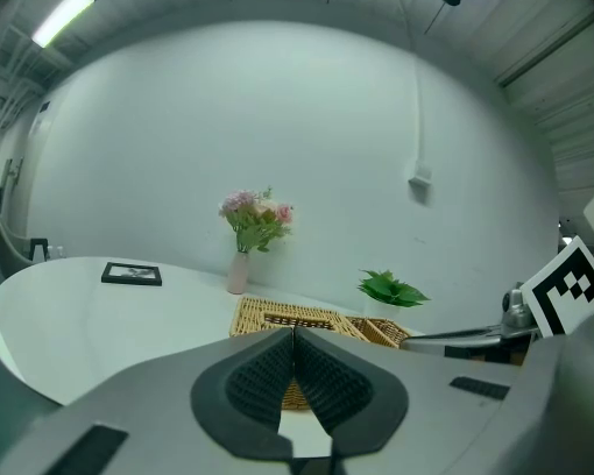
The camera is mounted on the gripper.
the box at (305, 320) depth = 25.6 centimetres
camera depth of the point at (172, 114) = 63.5 centimetres
distance from camera to the point at (231, 85) = 64.1 centimetres
farther item, the point at (282, 83) vs the point at (259, 214) = the point at (282, 83)
foreground pick, the point at (189, 204) vs the point at (263, 321) = the point at (263, 321)
